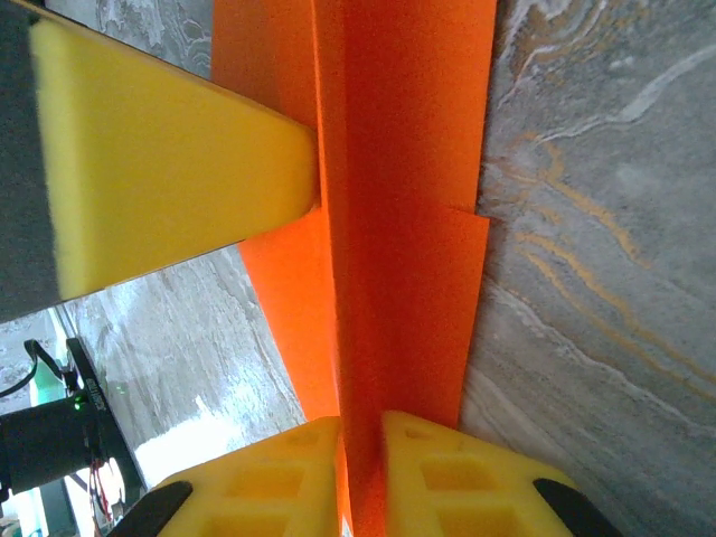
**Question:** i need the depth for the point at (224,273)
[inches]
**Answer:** 6

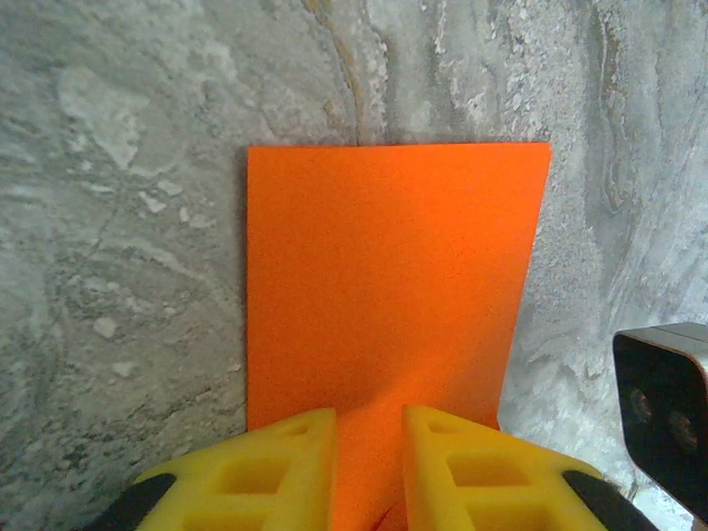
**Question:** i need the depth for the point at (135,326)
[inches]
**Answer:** 2

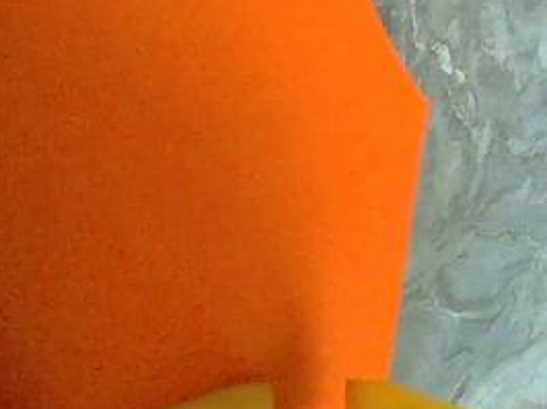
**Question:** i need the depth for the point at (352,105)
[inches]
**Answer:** 4

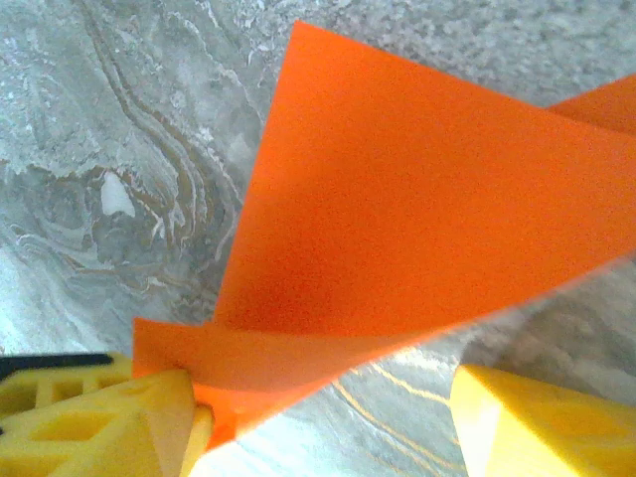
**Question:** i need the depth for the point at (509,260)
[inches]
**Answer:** 3

